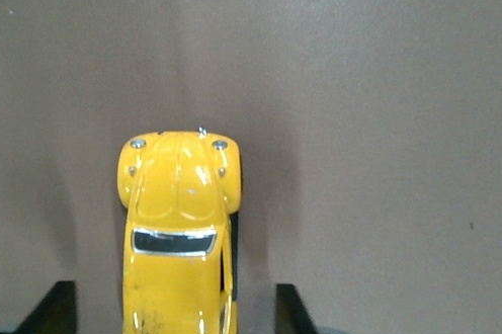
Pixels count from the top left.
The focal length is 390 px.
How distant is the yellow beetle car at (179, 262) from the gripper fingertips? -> roughly 1.7 inches
